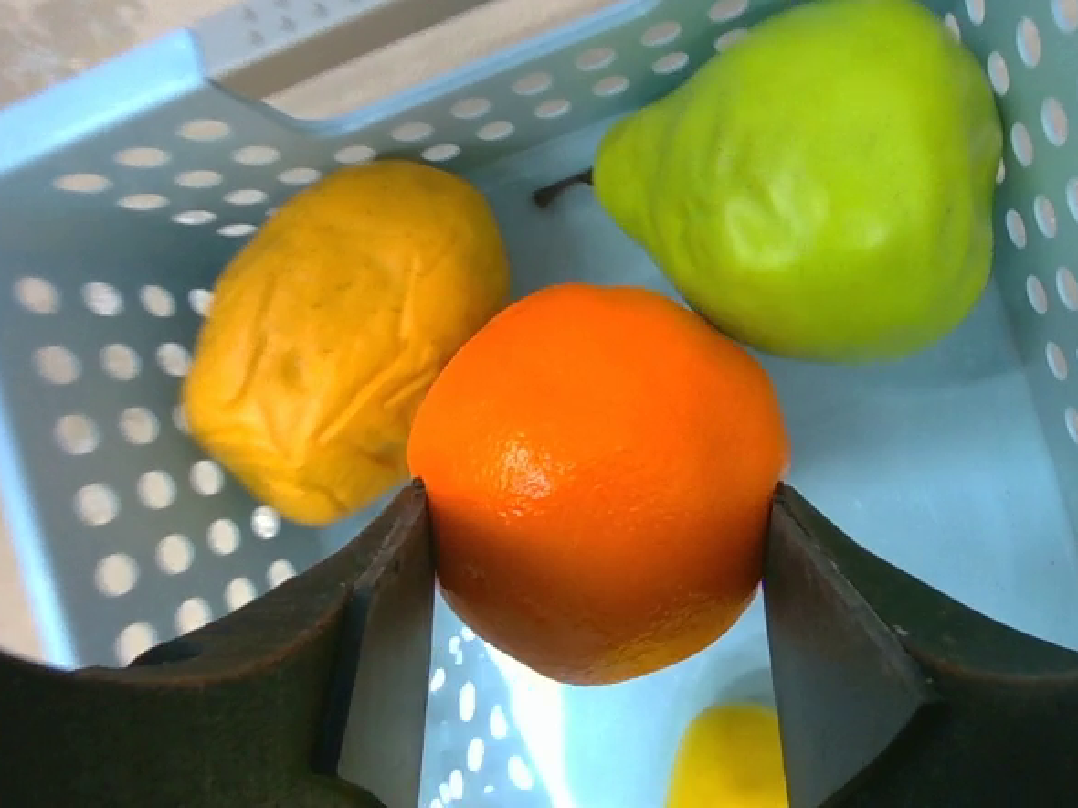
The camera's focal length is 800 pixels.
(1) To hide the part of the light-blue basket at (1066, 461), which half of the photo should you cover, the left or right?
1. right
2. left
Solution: 1
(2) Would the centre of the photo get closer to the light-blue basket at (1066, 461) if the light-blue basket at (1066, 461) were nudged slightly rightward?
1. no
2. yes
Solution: 1
